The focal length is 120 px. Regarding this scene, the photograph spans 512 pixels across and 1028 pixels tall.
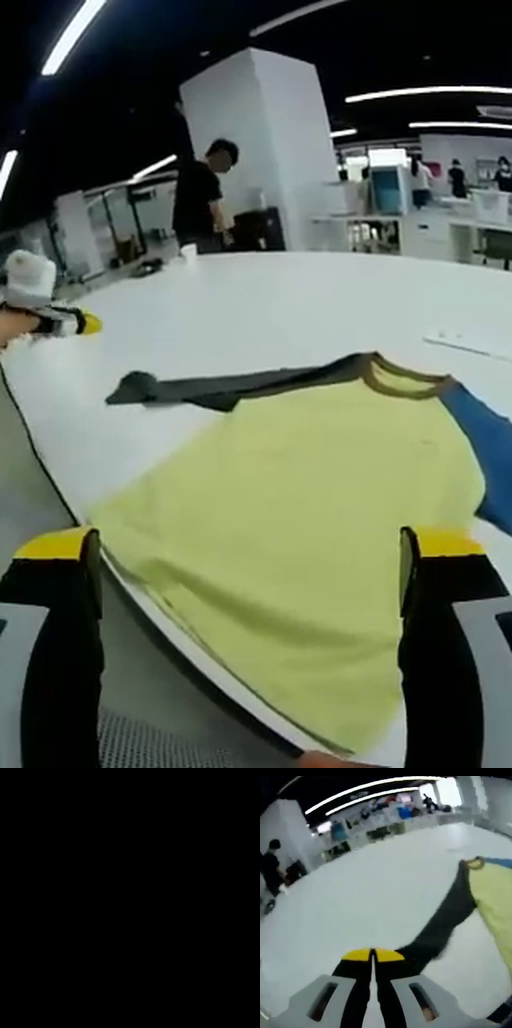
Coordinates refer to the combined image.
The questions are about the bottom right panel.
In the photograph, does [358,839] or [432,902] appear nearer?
[432,902]

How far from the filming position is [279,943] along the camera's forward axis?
0.358 metres

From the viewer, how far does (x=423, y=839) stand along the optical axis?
0.675 meters

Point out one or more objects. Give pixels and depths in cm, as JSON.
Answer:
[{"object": "dark sleeve", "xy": [442, 921], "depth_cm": 24.7}]

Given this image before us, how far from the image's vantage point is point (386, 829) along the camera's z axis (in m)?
2.830

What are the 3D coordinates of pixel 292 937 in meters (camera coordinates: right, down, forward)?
(-0.390, 0.156, 0.362)

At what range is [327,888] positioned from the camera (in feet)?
1.816

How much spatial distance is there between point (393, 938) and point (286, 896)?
39.94 inches

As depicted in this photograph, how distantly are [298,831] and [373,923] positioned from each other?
116.84 inches

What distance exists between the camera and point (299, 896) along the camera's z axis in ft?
2.032

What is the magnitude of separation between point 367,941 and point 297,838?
2809 millimetres

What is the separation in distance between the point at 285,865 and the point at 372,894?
2.730m

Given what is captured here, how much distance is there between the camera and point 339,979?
0.197 feet

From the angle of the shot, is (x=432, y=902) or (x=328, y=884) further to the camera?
(x=328, y=884)

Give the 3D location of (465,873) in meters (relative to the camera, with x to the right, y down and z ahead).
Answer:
(0.273, -0.091, 0.324)

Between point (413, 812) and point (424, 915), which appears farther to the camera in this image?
point (413, 812)

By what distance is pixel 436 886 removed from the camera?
337 mm

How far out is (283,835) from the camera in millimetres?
1432
